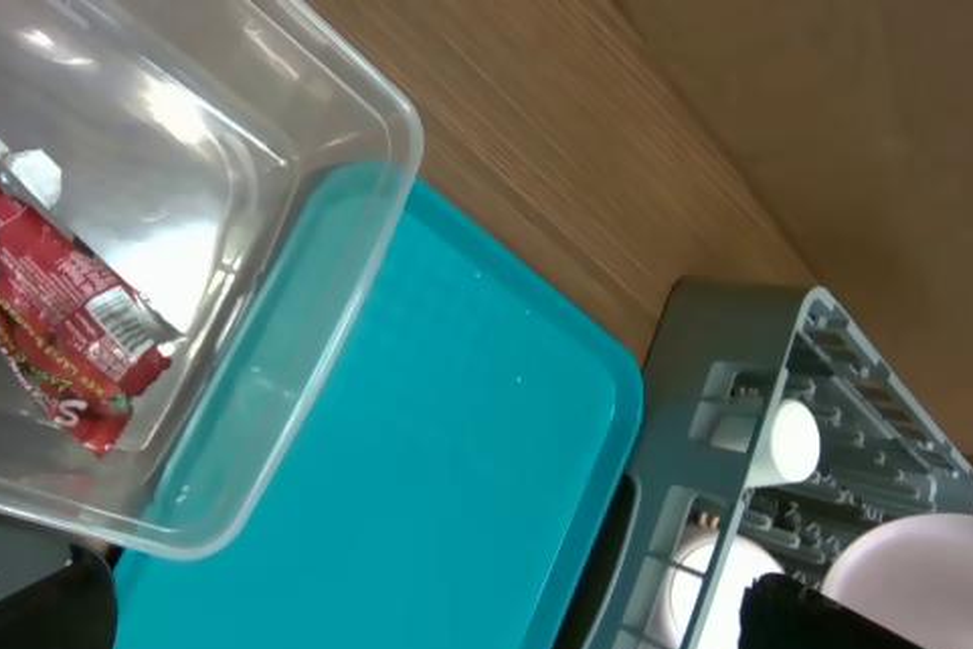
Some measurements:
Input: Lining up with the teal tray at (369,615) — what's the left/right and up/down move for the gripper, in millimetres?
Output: left by 37 millimeters / down by 229 millimeters
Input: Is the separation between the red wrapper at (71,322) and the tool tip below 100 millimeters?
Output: no
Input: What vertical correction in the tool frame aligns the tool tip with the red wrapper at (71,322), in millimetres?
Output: down by 27 millimeters
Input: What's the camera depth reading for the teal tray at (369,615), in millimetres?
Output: 386 millimeters
